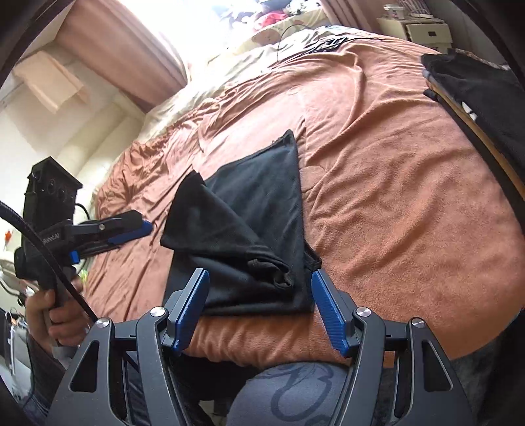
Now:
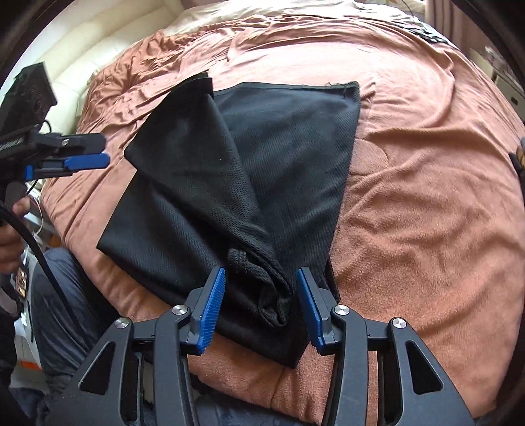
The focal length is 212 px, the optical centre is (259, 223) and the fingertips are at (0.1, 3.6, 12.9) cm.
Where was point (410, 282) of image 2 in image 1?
[366, 229]
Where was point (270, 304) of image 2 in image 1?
[281, 280]
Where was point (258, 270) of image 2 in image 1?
[266, 264]
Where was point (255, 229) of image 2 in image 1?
[259, 247]
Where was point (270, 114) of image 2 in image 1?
[246, 181]
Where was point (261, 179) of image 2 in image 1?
[253, 221]
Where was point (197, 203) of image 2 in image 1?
[223, 249]
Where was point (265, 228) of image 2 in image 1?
[265, 245]
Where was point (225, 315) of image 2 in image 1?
[259, 302]
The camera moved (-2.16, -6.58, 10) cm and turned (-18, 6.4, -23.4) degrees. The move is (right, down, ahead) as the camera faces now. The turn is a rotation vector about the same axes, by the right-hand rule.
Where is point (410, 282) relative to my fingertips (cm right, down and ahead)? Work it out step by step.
Match in image 1: (366, 229)
Lens distortion: too large to triangulate
Depth ≈ 13.1 cm
Right of the camera ≈ 12.0 cm
Down from the camera ≈ 4.7 cm
Offset = (right, down, depth) − fingertips = (12.0, 4.7, 13.1) − (0.1, 3.6, 12.9) = (11.9, 1.1, 0.2) cm
If I closed now, would that point be between the fingertips? no
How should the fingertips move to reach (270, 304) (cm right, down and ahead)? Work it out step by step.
Match in image 1: (281, 280)
Lens distortion: small
With the camera's turn undone = (281, 280) rotated by (18, -6.4, 23.4) degrees = (247, 213)
Disparity in y = 213 − 304 = -91 px
Pixels from centre = 213 − 223 = -10 px
Depth = (focal length × move down − pixels from centre × move ahead) / disparity = (212 × (-6.58) − (-10) × 10) / (-91) = (-1394.96 − (-100)) / (-91) = -1294.96 / (-91) = 14.2 cm
Right of the camera ≈ 0.8 cm
Down from the camera ≈ 5.7 cm
Offset = (right, down, depth) − fingertips = (0.8, 5.7, 14.2) − (0.1, 3.6, 12.9) = (0.7, 2.1, 1.3) cm
If I closed now, would that point be between the fingertips? no
